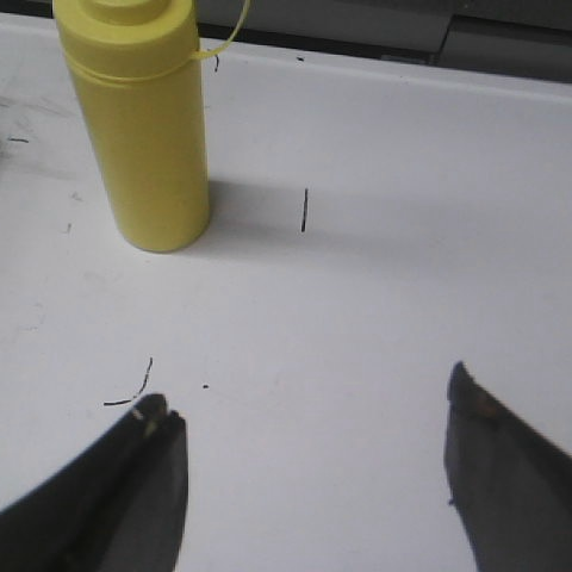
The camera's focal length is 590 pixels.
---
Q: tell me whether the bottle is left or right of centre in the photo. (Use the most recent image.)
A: left
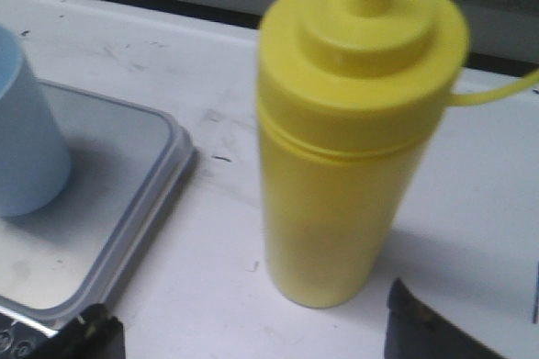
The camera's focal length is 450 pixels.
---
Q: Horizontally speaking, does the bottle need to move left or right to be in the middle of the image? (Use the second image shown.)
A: left
